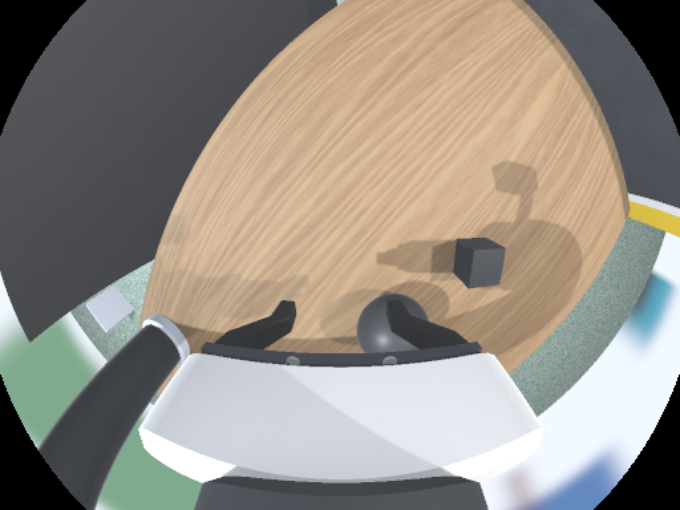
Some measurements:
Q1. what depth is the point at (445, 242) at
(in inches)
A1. Roughly 7.7 in from the viewpoint.

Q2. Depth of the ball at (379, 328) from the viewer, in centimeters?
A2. 16.5 cm or so.

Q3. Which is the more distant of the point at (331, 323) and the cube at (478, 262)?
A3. The point at (331, 323) is further away.

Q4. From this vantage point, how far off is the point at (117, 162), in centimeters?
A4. It's about 25.6 cm away.

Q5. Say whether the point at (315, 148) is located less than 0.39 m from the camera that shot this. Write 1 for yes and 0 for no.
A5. 1

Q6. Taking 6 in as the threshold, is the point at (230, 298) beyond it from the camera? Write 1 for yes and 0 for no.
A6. 1

